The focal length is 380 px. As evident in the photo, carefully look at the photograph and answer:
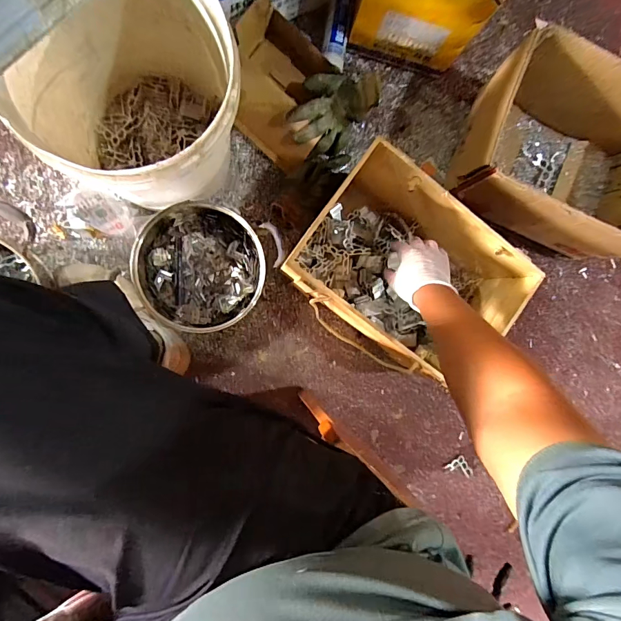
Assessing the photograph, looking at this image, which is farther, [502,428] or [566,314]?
[566,314]

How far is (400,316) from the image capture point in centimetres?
74.8

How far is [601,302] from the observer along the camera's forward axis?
90.4 cm

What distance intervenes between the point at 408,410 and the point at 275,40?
81.0cm

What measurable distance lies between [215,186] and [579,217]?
67.1 centimetres

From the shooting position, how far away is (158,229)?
732 mm

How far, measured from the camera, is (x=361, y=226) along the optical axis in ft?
2.48

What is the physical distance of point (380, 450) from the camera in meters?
0.85

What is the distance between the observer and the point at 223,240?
74.9 centimetres

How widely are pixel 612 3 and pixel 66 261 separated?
1.35m

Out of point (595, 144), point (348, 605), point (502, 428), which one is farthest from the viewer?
point (595, 144)

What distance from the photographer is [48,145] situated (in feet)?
1.69

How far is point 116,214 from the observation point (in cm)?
69.3

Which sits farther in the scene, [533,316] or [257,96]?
[533,316]

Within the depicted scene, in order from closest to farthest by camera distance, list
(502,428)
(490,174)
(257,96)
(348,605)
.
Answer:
(348,605), (502,428), (490,174), (257,96)

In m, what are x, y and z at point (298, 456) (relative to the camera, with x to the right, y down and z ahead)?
(-0.011, 0.133, 0.351)

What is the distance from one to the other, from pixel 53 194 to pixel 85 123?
5.97 inches

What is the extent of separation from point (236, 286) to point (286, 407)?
269 mm

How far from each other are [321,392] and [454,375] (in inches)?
16.73

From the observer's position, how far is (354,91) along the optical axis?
28.66 inches

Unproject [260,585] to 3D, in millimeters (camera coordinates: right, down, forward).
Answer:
(-34, 186, 261)

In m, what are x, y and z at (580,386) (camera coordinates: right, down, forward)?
(0.633, 0.177, 0.902)

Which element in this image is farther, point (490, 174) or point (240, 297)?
point (240, 297)
